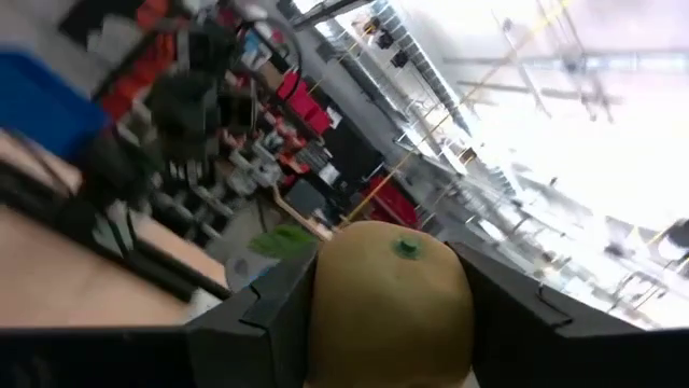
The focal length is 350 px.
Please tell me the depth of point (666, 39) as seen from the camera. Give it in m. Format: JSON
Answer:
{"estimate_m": 2.19}
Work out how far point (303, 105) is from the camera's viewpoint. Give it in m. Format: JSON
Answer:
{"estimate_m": 2.20}
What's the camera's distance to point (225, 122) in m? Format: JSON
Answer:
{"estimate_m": 0.43}
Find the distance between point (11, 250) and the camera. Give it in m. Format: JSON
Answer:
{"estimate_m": 0.41}
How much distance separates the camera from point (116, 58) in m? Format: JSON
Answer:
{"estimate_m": 2.17}
